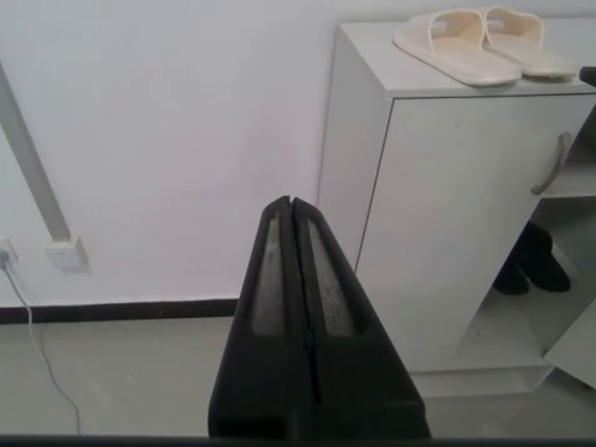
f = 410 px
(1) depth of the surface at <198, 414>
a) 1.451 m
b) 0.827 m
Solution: b) 0.827 m
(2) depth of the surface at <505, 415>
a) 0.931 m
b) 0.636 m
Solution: a) 0.931 m
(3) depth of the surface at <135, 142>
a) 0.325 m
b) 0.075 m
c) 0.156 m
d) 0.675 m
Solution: d) 0.675 m
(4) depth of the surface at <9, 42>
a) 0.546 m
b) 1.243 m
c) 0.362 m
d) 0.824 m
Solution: a) 0.546 m
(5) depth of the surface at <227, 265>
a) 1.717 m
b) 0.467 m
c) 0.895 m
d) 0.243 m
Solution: c) 0.895 m
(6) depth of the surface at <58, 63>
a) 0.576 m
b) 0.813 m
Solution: a) 0.576 m
